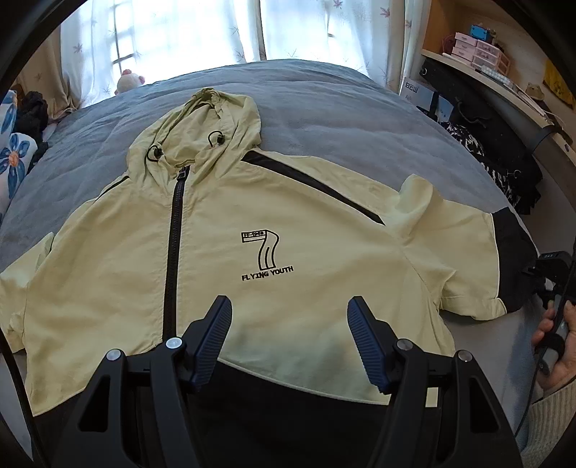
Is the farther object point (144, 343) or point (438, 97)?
point (438, 97)

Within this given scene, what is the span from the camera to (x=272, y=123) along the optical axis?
393 millimetres

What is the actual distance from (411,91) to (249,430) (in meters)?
1.419

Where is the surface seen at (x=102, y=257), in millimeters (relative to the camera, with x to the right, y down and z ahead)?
(-226, 16, 201)

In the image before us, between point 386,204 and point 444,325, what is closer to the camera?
point 444,325

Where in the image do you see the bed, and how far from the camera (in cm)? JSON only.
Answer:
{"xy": [324, 97], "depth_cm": 49.7}

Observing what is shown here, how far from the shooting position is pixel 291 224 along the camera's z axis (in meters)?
0.245

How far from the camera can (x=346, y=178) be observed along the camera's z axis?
0.297m

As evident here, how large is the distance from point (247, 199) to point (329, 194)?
0.101 m

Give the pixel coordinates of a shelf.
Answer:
(507, 95)

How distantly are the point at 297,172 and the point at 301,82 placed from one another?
496mm

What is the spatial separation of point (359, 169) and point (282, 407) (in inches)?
12.89

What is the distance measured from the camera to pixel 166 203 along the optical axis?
25.4 centimetres

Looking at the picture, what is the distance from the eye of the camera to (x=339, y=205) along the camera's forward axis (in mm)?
261

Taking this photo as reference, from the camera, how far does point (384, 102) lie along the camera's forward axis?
0.523 meters

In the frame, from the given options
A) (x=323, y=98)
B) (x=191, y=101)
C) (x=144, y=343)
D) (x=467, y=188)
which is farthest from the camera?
(x=323, y=98)

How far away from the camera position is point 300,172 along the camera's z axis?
289 millimetres

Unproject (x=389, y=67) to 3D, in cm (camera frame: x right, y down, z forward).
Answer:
(53.1, -91.5, 77.6)

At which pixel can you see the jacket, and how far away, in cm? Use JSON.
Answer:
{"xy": [288, 223], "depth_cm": 24.6}

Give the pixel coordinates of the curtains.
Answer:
(324, 28)

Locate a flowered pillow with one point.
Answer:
[14,158]

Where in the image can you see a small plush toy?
(130, 81)

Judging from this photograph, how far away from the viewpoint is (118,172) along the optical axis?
304mm
